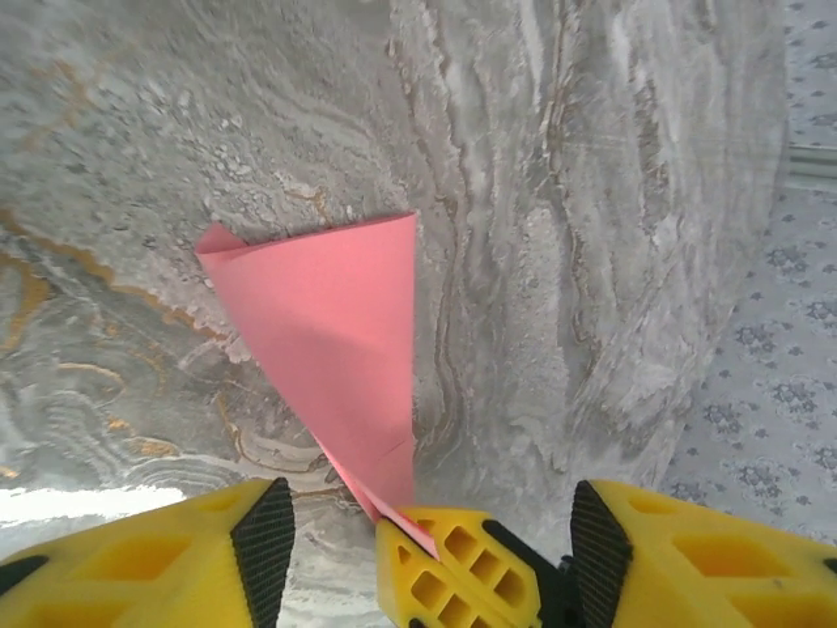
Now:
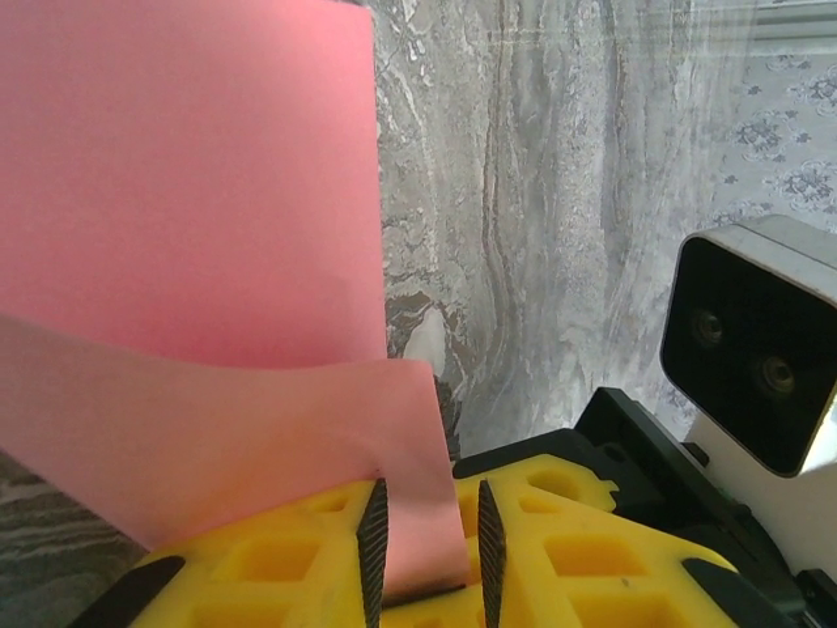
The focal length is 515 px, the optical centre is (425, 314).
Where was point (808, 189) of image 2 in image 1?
[827, 317]
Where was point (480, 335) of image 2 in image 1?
[430, 415]
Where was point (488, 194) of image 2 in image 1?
[440, 333]
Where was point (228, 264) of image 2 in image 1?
[277, 375]
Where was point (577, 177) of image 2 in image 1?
[528, 314]
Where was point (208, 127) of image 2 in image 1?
[278, 322]
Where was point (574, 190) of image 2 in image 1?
[526, 323]
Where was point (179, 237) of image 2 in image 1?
[259, 364]
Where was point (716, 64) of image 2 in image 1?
[718, 209]
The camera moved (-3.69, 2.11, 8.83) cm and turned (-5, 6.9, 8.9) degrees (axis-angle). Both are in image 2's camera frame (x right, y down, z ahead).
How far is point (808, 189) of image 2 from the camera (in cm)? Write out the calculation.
Same point in image 1: (827, 317)
Lens distortion: small
Without the rotation = (827, 317) rotated by (5, -6.9, -8.9) degrees = (731, 220)
Parallax in x = 731 − 808 = -77 px
Pixels from centre = 731 − 425 = 306 px
Depth = (focal length × move right − pixels from centre × move ahead) / parallax = (515 × (-3.69) − 306 × 8.83) / (-77) = (-1900.35 − 2701.98) / (-77) = -4602.33 / (-77) = 59.8 cm
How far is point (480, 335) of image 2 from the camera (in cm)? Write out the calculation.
Same point in image 1: (430, 415)
Lens distortion: small
Without the rotation = (430, 415) rotated by (5, -6.9, -8.9) degrees = (380, 372)
Parallax in x = 380 − 480 = -100 px
Pixels from centre = 380 − 425 = -45 px
Depth = (focal length × move right − pixels from centre × move ahead) / parallax = (515 × (-3.69) − (-45) × 8.83) / (-100) = (-1900.35 − (-397.35)) / (-100) = -1503 / (-100) = 15.0 cm
